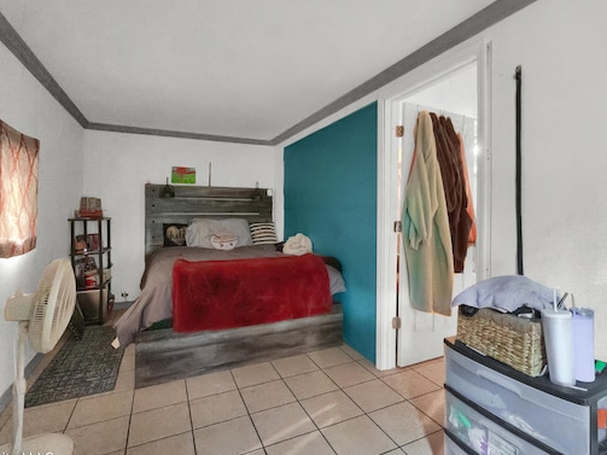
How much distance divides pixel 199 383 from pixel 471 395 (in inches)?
73.7

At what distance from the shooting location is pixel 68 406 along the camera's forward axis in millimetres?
2170

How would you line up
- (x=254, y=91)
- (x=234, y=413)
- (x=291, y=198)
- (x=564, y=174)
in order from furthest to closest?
(x=291, y=198) → (x=254, y=91) → (x=234, y=413) → (x=564, y=174)

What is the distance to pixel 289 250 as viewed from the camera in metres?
3.47

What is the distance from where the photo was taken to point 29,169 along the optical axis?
2.38 meters

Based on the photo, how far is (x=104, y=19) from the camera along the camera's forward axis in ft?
6.18

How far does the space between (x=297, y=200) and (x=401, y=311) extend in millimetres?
2070

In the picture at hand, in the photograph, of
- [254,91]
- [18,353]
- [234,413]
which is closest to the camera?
[18,353]

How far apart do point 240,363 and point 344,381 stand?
840mm

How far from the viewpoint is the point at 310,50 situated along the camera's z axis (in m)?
2.10

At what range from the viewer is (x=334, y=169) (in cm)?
318

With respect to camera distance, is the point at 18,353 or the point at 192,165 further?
the point at 192,165

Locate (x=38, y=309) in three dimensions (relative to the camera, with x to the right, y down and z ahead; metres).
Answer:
(-1.13, 0.35, 1.54)

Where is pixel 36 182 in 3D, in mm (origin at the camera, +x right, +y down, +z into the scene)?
(-1862, -318, 2524)

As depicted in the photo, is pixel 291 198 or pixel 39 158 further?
pixel 291 198

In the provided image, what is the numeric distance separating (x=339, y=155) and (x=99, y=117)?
272 centimetres

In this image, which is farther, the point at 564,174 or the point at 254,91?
the point at 254,91

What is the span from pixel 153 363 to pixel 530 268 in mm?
2408

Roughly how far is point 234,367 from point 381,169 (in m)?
1.90

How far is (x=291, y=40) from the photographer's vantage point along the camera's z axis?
1995mm

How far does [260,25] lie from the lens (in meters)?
1.85

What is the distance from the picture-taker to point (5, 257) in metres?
2.07

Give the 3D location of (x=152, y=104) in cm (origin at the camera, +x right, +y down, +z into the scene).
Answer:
(-143, -119, 332)
